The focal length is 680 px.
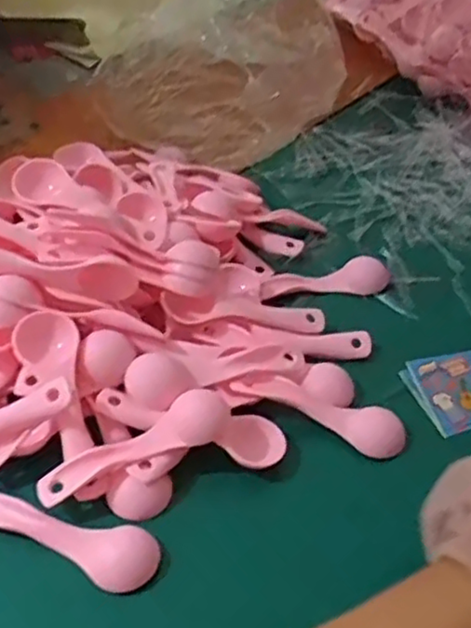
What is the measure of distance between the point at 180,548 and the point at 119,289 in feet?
0.537

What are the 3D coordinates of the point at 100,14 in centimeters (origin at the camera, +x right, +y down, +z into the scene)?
(-22.2, -49.2, 116.9)

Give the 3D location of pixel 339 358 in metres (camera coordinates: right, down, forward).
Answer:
(0.072, 0.031, 0.464)

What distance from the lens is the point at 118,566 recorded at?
13.72 inches

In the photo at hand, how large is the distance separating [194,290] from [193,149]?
0.242m

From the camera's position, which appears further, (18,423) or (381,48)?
(381,48)

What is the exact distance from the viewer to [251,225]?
0.565 meters

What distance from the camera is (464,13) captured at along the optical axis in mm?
731

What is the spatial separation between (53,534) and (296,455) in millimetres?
147

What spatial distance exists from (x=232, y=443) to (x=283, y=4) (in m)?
0.574

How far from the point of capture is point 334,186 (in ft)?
2.033

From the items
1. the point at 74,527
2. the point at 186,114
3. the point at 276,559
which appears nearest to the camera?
the point at 74,527

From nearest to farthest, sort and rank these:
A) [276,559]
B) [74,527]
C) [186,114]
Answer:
[74,527] → [276,559] → [186,114]

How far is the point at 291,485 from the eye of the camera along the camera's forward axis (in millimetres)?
406

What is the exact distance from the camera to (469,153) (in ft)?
2.173

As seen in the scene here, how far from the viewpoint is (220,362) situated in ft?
1.390

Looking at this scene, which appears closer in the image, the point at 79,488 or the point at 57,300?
the point at 79,488

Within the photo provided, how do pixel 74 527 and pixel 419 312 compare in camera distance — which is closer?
pixel 74 527

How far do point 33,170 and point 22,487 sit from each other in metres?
0.223

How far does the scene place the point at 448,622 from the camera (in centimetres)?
25.3

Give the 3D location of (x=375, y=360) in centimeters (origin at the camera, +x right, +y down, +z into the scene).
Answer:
(9.9, 3.3, 47.3)

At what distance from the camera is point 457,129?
0.693 meters

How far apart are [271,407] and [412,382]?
107 millimetres
